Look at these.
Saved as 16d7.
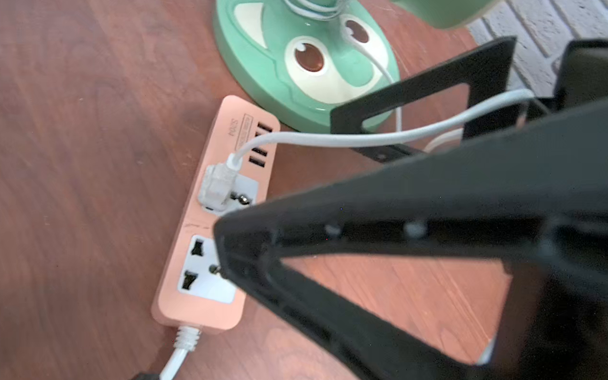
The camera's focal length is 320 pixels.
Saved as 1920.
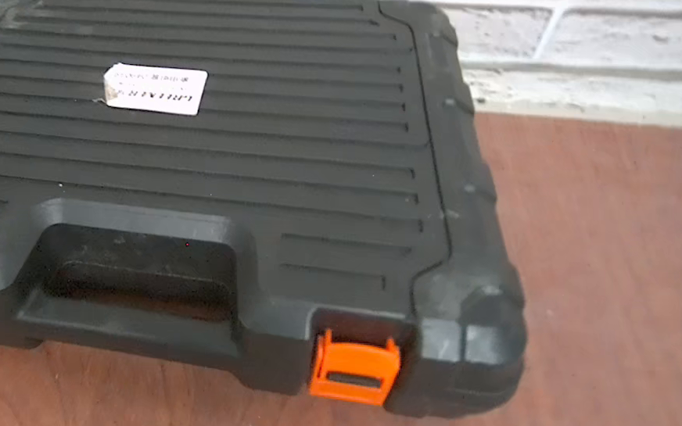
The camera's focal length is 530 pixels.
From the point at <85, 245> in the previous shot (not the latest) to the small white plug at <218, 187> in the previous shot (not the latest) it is eight centimetres.
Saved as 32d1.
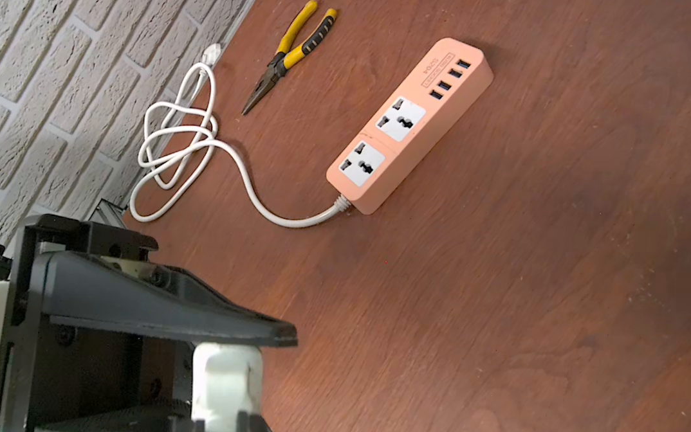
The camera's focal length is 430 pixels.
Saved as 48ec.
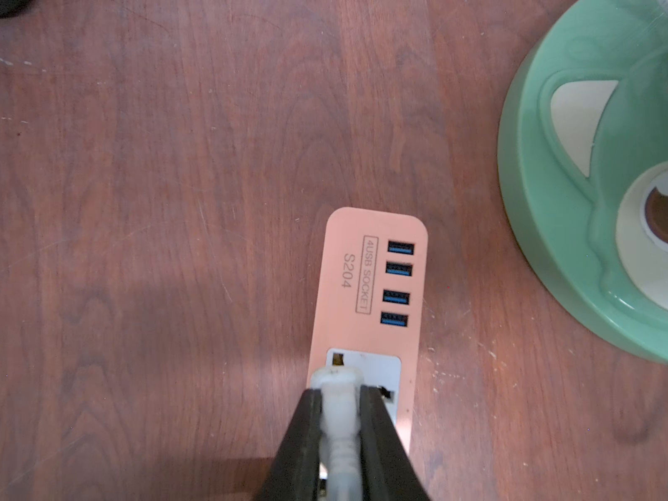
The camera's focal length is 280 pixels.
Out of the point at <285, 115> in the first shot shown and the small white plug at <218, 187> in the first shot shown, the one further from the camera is the point at <285, 115> in the first shot shown.
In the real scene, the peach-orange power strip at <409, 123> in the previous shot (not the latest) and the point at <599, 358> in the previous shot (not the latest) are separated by twenty-one centimetres, point to point.
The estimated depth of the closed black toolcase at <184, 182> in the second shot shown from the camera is twenty-eight centimetres.
